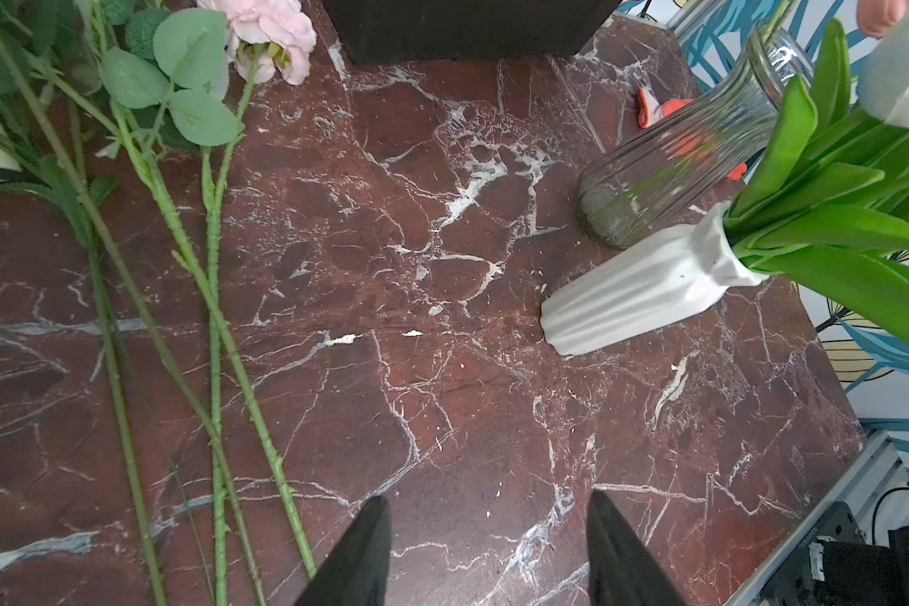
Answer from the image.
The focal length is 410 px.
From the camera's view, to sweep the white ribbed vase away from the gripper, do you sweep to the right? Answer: yes
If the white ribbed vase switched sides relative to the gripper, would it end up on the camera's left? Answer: yes
